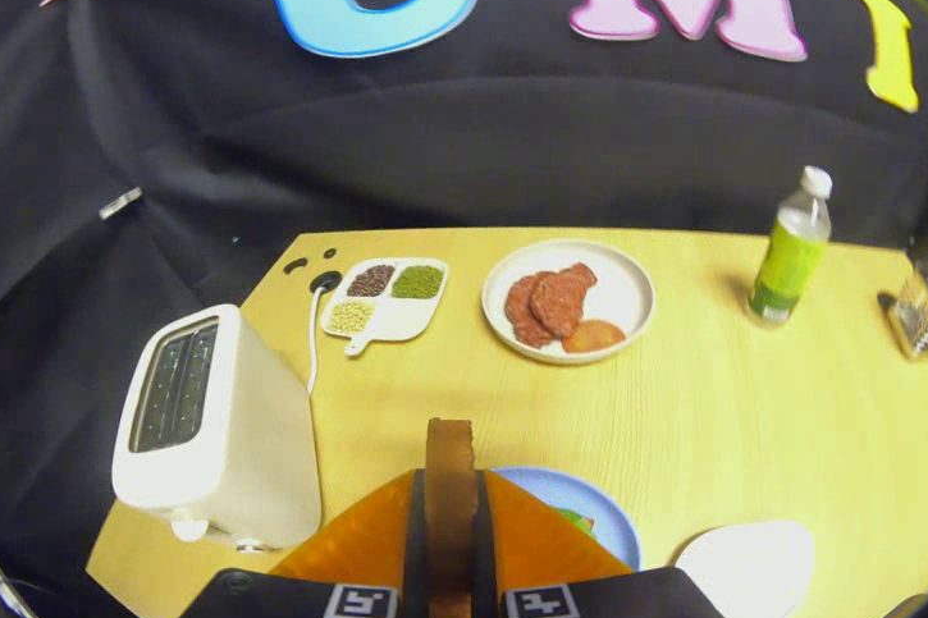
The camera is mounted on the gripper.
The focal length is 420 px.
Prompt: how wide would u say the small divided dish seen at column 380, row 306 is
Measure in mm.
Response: approx. 180 millimeters

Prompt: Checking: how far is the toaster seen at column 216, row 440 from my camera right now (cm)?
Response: approx. 23.5 centimeters

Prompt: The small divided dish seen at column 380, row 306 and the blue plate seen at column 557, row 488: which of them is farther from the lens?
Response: the small divided dish

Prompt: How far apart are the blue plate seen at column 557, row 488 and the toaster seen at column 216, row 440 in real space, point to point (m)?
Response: approx. 0.263 meters

